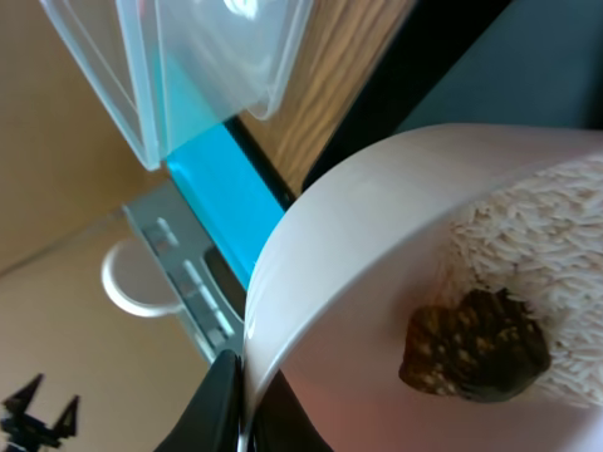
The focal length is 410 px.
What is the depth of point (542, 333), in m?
0.126
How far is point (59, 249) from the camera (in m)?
1.133
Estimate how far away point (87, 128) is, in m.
0.796
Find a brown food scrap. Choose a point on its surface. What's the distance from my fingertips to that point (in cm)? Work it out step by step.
Where the fingertips would meet: pixel (242, 374), depth: about 9.5 cm
Brown food scrap: pixel (474, 347), depth: about 12.7 cm
Forward = object depth - fingertip depth = 12.7 - 9.5 = 3.2 cm
Right of the fingertips: about 7.3 cm
Down from the fingertips: about 0.4 cm
Total distance = sqrt(forward^2 + right^2 + down^2) = sqrt(3.2^2 + 7.3^2 + 0.4^2) = 8.0 cm
